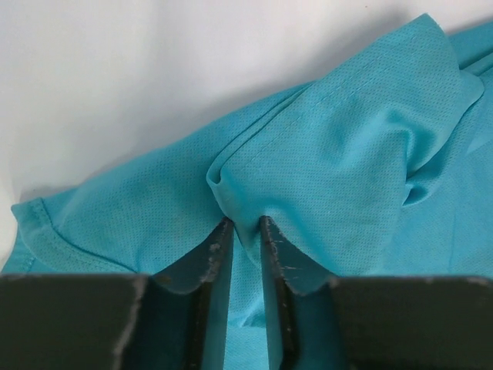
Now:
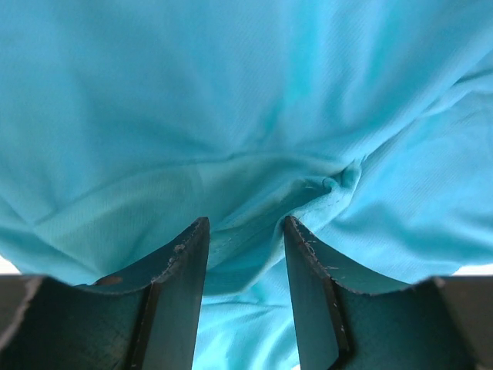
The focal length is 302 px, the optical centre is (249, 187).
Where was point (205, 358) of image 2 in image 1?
out of view
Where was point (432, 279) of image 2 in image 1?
on the gripper
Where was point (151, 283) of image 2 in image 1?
on the gripper
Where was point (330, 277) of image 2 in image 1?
on the gripper
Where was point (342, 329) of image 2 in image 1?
on the gripper
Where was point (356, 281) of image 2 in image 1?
on the gripper
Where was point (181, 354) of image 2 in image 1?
on the gripper
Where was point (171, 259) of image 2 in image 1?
on the gripper
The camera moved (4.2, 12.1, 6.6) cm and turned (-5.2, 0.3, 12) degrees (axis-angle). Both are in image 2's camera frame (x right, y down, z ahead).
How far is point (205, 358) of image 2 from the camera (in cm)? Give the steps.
Match in image 1: out of view, so can't triangulate
Depth ~ 20.9 cm
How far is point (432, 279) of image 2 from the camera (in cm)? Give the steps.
Match in image 1: it moves with the camera, so can't triangulate
Depth ~ 3.6 cm
